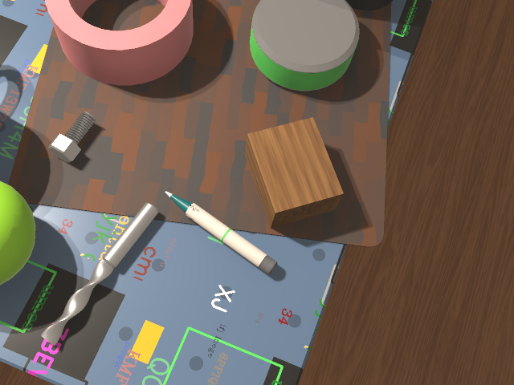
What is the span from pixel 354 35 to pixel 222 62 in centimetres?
10.8

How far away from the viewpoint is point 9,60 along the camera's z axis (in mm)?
483

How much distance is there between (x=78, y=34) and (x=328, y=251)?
24.0 centimetres

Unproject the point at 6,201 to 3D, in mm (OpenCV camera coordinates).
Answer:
(-156, 6, 380)

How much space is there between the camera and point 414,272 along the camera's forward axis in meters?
1.086

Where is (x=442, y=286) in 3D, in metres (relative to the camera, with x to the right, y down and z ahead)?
(0.328, 0.167, 1.080)

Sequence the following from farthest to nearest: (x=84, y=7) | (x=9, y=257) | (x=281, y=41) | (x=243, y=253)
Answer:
(x=84, y=7) → (x=281, y=41) → (x=243, y=253) → (x=9, y=257)

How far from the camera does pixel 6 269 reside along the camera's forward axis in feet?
1.249

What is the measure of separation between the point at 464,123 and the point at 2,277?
40.19 inches

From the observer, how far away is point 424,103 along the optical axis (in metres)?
1.217

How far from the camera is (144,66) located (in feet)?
1.520

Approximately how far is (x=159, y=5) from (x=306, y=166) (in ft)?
0.654

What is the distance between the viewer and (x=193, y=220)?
0.437 metres

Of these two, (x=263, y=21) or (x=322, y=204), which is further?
(x=263, y=21)

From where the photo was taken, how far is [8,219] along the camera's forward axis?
37.6cm

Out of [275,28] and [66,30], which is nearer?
[66,30]

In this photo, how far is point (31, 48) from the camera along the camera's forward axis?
48.9 cm

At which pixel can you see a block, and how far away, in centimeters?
[292, 172], 42.8 centimeters
